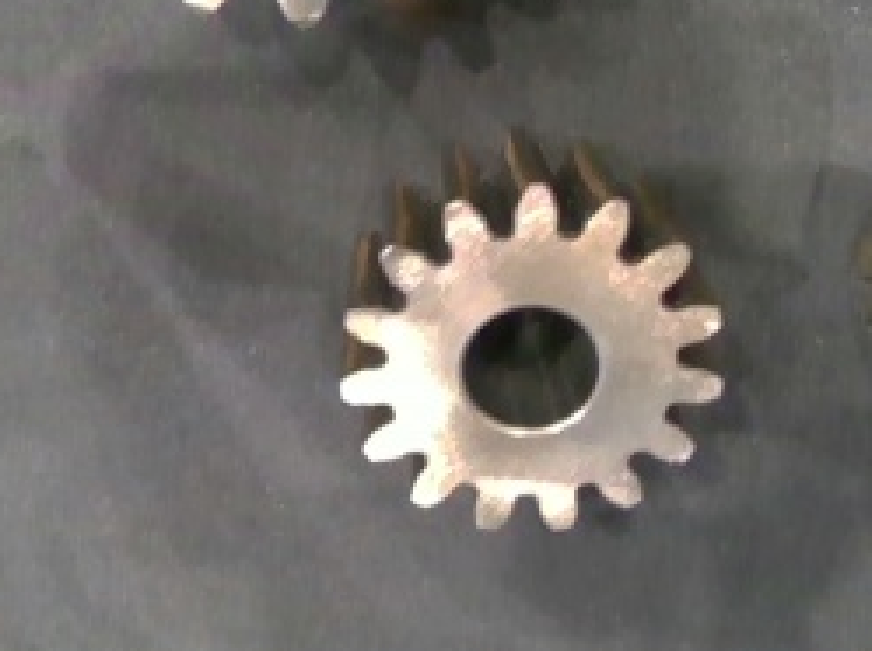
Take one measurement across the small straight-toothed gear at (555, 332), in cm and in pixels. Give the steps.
Real size ≈ 3.8 cm
Edges: (347, 323), (700, 339)
Apparent size = √((700 - 347)² + (339 - 323)²) = 353 px
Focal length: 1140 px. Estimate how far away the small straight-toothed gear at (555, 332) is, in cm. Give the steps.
Depth = focal length × real size / apparent size = 1140 × 3.8 / 353 = 12.3 cm
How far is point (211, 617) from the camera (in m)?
0.172
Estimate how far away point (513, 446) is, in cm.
13.0
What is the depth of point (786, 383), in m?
0.150
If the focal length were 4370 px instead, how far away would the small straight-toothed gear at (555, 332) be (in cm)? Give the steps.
Depth = focal length × real size / apparent size = 4370 × 3.8 / 353 = 47.0 cm
